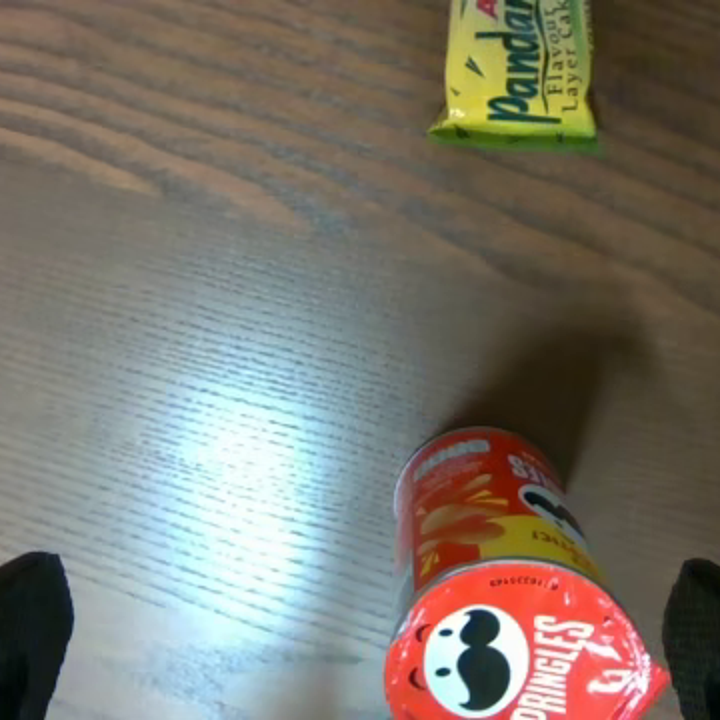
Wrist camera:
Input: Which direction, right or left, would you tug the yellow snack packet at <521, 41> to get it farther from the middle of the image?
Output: Right
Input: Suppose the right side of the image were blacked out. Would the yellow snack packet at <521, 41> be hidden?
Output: Yes
